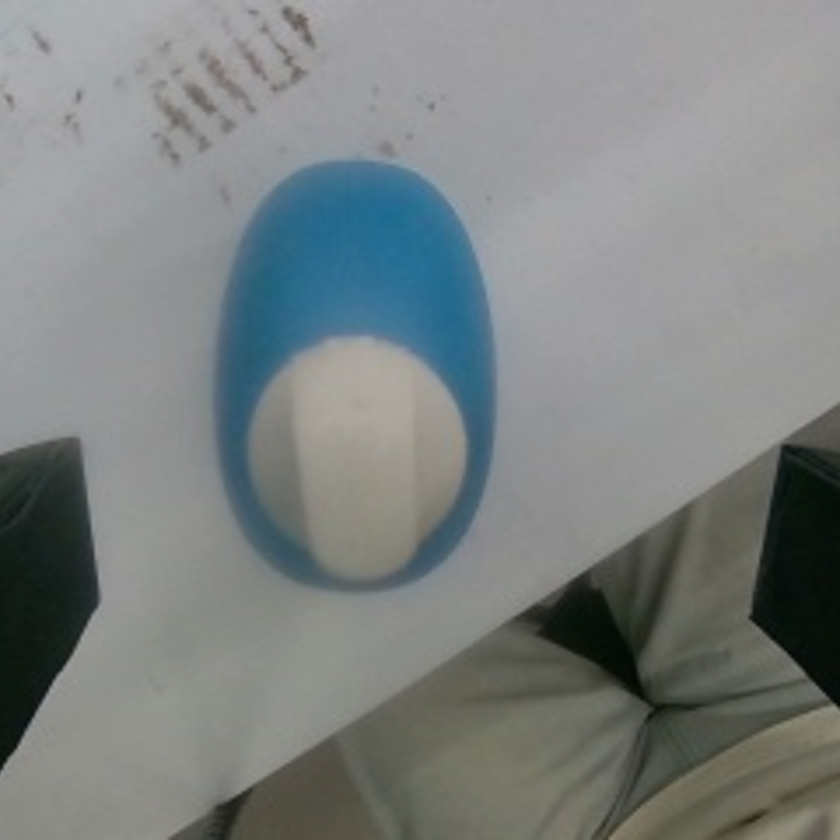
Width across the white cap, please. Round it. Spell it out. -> Three centimetres
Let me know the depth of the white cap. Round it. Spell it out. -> Ten centimetres
